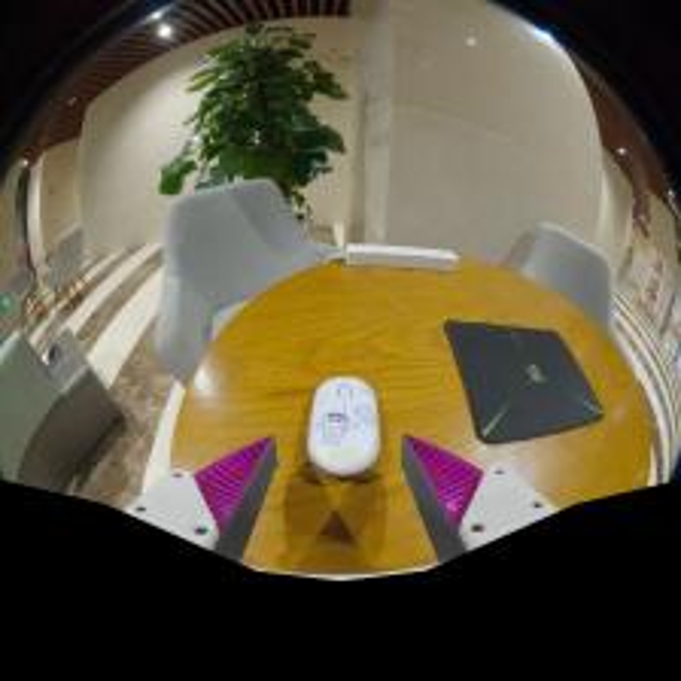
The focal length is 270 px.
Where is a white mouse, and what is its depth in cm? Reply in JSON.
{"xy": [345, 436], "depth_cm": 20.5}
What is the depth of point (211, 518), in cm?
6.8
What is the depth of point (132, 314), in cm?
168.5
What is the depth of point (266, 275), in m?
1.017
